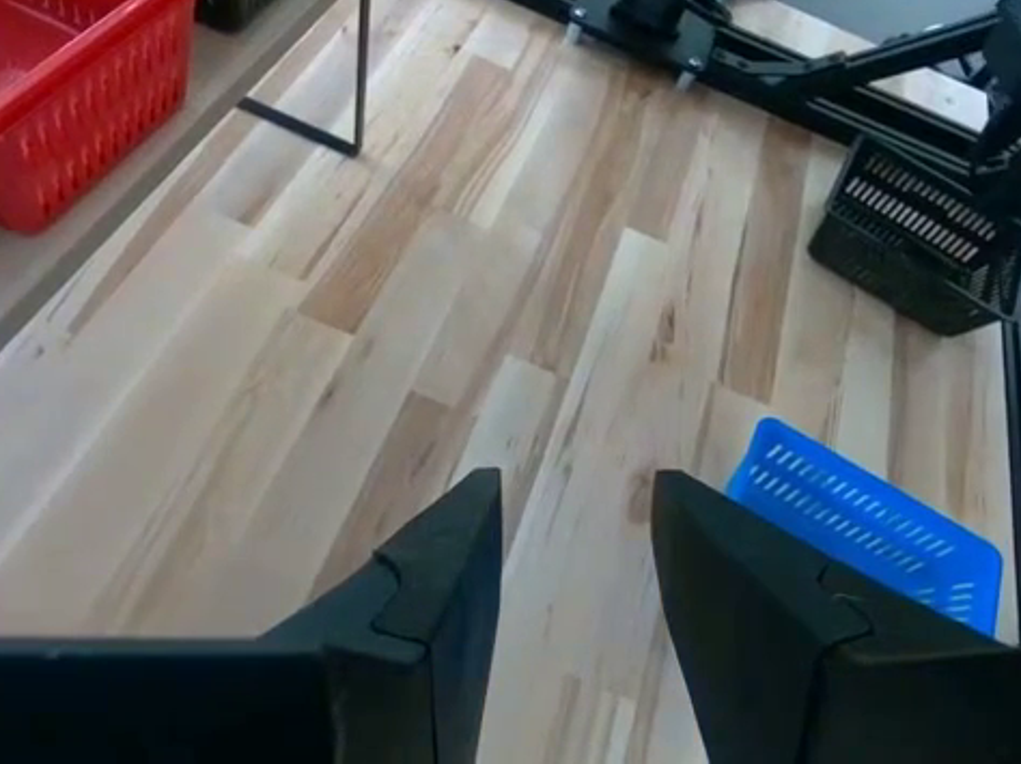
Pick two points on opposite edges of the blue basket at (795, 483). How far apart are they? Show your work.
Actual size ≈ 15.1 cm
Opposite edges: (747, 456), (997, 600)
Size in pixels = √((997 − 747)² + (600 − 456)²) = 289 px
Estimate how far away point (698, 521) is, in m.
0.09
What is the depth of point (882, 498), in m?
0.39
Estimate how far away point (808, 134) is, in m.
0.63
